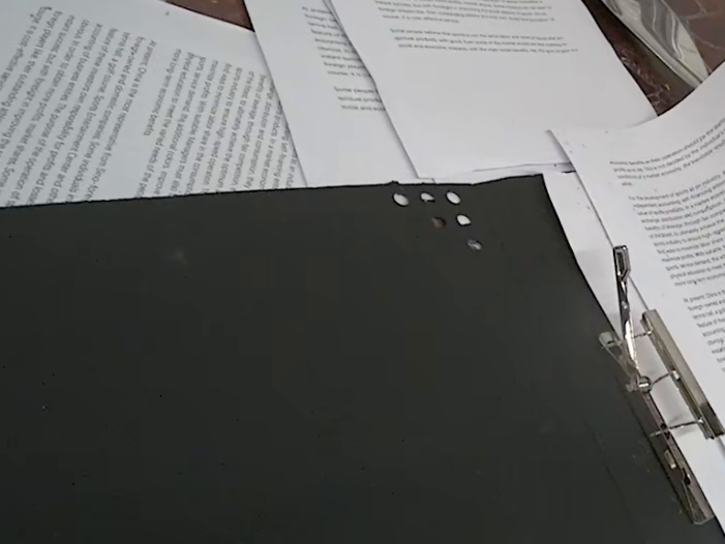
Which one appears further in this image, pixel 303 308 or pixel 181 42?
pixel 181 42

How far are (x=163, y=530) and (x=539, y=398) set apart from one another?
15.2 cm

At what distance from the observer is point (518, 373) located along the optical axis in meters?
0.321

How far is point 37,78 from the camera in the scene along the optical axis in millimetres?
364

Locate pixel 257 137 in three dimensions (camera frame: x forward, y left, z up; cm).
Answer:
(37.3, 4.4, 6.1)

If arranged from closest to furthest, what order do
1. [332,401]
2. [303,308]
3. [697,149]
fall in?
[332,401] < [303,308] < [697,149]

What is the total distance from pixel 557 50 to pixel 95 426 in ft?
1.189

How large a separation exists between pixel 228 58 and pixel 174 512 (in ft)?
0.728

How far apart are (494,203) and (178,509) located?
0.206 meters

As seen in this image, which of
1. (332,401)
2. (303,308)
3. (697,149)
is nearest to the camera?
(332,401)

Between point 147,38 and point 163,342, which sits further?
point 147,38

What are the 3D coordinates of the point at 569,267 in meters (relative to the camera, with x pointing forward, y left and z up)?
(0.367, -0.111, 0.003)

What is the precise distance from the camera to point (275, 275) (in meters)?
0.327

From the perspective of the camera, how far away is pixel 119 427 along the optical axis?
27.9cm

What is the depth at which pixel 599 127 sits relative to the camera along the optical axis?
1.455 ft

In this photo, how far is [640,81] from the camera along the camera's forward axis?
1.621 feet

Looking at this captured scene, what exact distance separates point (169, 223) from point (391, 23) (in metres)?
0.199

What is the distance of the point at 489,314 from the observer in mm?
337

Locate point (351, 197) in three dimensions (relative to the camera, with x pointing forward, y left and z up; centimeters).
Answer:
(36.2, 0.2, 3.4)

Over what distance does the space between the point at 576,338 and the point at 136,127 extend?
219 millimetres

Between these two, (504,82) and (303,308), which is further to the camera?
(504,82)

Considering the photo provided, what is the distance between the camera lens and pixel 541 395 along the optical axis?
0.315 meters

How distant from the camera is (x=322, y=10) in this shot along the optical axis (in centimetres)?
44.2
